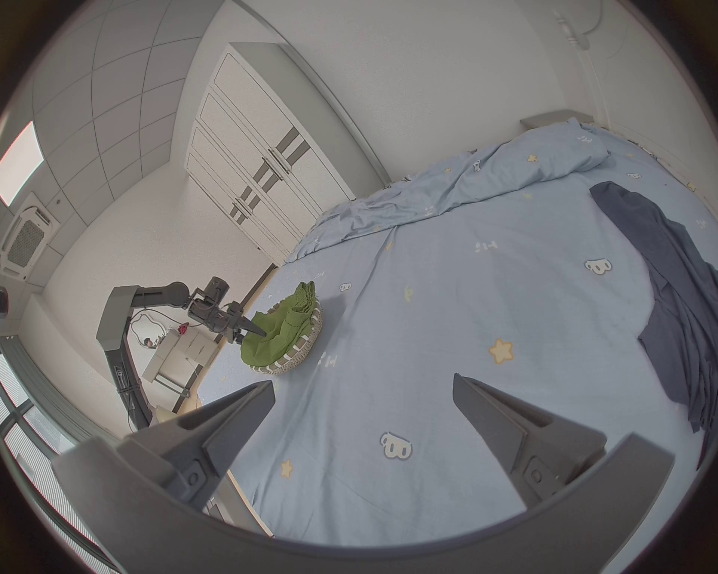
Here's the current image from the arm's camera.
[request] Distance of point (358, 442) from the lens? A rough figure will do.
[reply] Estimated at 0.25 metres.
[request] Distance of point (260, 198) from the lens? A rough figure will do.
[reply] Estimated at 1.61 metres.
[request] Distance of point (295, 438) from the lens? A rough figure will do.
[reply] Estimated at 0.31 metres.
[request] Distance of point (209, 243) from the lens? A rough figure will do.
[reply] Estimated at 2.64 metres.
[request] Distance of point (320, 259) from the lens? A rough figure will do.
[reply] Estimated at 0.91 metres.
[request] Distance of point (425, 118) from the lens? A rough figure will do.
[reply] Estimated at 1.08 metres.
